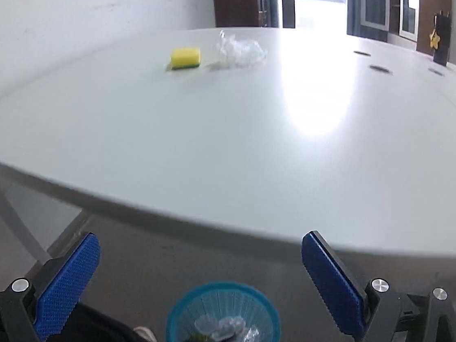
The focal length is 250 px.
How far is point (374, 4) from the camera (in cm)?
200.6
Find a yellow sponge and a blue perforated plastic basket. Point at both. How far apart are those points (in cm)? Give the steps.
Yellow sponge: at (182, 58), depth ≈ 44.7 cm
Blue perforated plastic basket: at (219, 299), depth ≈ 61.2 cm
Difference in the image plane ≈ 57.5 cm
Depth difference = 61.2 − 44.7 = 16.5 cm
Total distance = √(difference in the image plane² + depth difference²) = √(57.5² + 16.5²) = 59.8 cm
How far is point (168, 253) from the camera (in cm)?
95.1
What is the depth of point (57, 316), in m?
0.067
